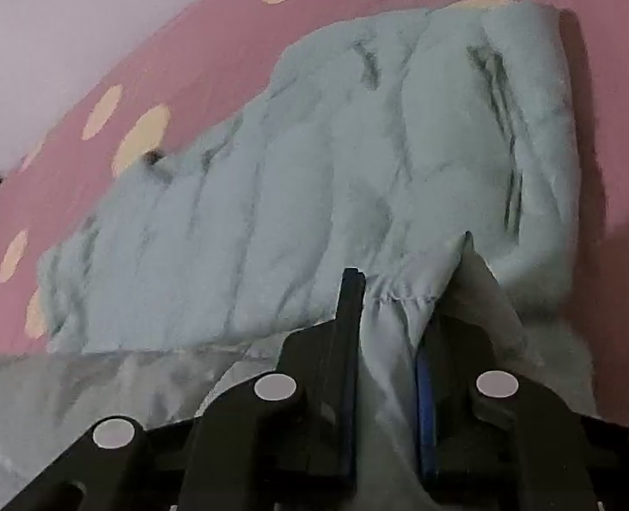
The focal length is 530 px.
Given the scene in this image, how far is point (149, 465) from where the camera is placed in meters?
0.075

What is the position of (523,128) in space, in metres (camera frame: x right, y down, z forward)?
(0.097, -0.058, 0.224)

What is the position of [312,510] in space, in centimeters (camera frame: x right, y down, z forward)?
(-0.2, 4.3, 8.0)

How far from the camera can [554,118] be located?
21.4 centimetres

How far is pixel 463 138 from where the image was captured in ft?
0.810

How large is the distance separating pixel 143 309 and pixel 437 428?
0.324 metres

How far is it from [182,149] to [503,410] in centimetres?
42.8

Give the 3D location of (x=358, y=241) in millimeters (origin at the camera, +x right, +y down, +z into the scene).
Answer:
(22, -7, 261)

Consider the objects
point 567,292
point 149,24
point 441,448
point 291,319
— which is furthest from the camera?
point 149,24

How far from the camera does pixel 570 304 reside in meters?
0.189

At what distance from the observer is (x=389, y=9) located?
1.213 feet

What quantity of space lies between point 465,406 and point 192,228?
0.319 metres

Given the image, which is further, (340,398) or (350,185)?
(350,185)

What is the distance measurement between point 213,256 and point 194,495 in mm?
283

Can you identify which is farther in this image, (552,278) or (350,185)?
(350,185)

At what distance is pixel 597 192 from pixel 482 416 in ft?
0.541

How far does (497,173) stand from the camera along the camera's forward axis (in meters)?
0.224

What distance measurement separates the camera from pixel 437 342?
0.309 ft

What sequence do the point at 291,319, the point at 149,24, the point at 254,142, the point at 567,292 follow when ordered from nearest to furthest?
1. the point at 567,292
2. the point at 291,319
3. the point at 254,142
4. the point at 149,24

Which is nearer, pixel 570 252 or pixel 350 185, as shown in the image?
pixel 570 252

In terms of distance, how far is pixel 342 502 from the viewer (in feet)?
0.253

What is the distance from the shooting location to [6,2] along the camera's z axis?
2.563ft

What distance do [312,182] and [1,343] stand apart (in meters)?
0.569
